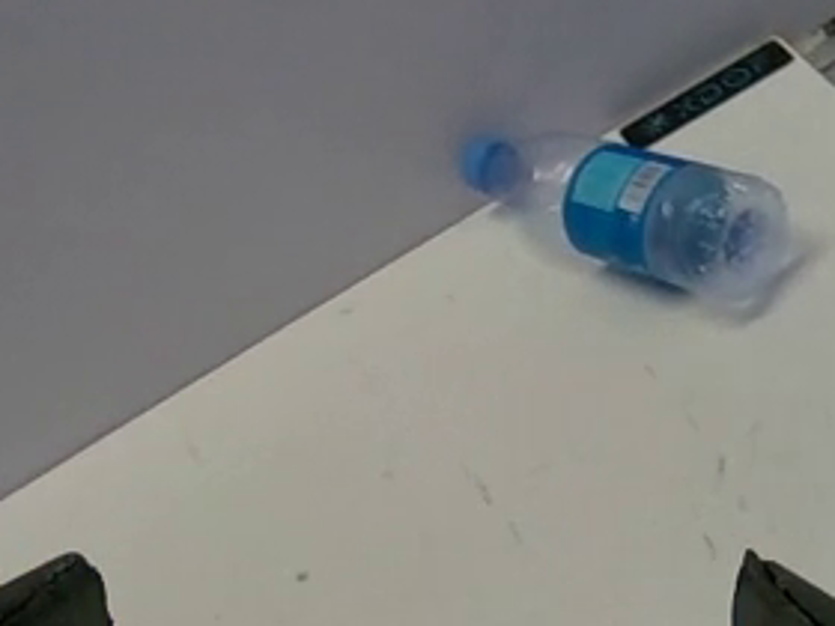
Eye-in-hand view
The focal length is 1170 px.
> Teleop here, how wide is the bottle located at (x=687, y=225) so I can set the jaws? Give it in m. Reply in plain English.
Roughly 0.061 m.
